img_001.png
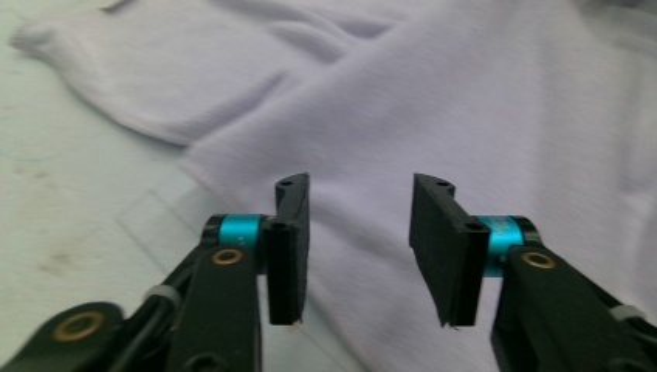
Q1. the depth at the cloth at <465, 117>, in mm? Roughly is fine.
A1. 198

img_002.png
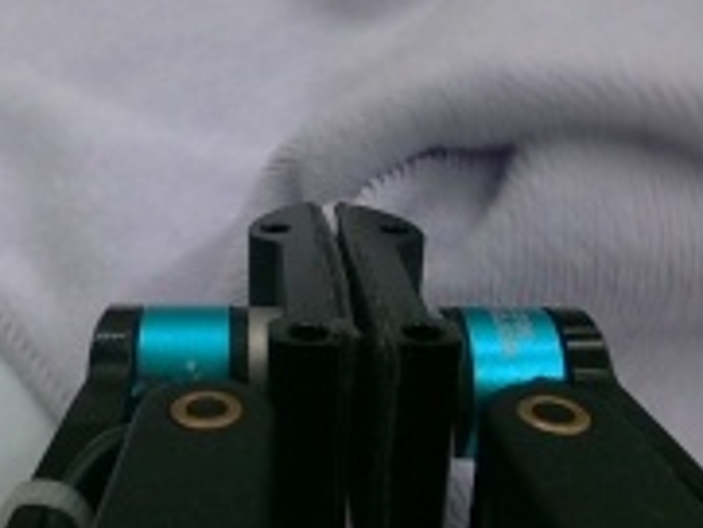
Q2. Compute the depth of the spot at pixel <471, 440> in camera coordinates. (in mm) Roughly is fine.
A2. 86

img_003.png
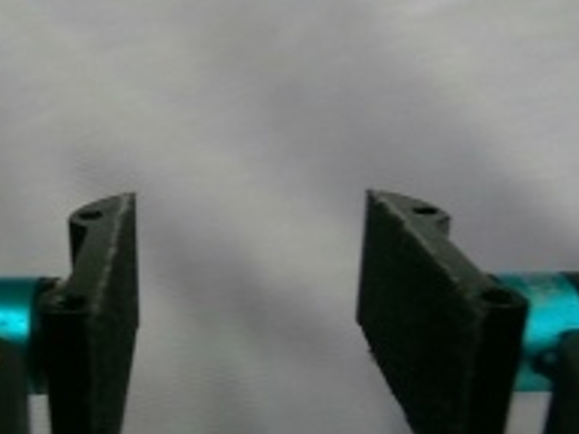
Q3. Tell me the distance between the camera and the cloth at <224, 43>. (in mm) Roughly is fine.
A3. 213

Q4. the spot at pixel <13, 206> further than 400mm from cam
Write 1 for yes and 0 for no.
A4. 0

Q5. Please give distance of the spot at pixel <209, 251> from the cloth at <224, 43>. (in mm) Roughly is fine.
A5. 79

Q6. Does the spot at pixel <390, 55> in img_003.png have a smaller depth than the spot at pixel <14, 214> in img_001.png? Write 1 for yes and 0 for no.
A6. 0

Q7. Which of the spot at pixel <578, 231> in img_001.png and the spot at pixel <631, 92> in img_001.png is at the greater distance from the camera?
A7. spot at pixel <631, 92> in img_001.png

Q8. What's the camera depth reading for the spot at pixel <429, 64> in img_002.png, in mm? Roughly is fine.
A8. 152

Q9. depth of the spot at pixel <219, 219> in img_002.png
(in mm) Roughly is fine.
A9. 175

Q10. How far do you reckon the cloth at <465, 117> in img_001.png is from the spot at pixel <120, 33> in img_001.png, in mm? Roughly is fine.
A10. 245

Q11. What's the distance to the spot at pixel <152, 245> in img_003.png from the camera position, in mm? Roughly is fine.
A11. 167

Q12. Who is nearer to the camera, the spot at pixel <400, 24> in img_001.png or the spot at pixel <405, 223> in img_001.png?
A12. spot at pixel <405, 223> in img_001.png

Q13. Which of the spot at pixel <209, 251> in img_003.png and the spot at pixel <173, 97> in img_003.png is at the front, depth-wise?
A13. spot at pixel <209, 251> in img_003.png

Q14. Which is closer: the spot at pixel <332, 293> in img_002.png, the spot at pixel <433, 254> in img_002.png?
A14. spot at pixel <332, 293> in img_002.png

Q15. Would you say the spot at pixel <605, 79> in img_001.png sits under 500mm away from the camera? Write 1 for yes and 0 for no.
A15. 1

